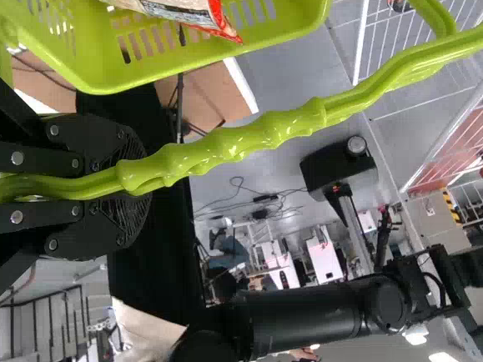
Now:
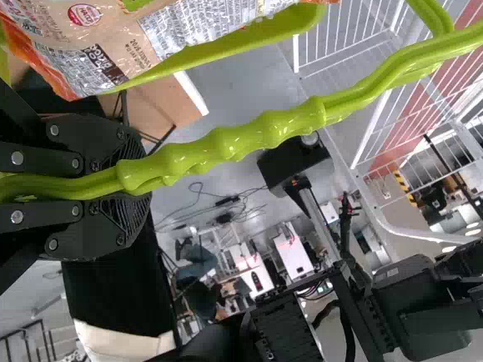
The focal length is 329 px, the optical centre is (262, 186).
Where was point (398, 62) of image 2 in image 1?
moved
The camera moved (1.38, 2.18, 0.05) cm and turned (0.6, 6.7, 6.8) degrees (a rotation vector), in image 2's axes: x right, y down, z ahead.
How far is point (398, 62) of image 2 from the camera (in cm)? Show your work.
Match in image 1: it moved, so can't triangulate
Depth by eye ≈ 14.1 cm
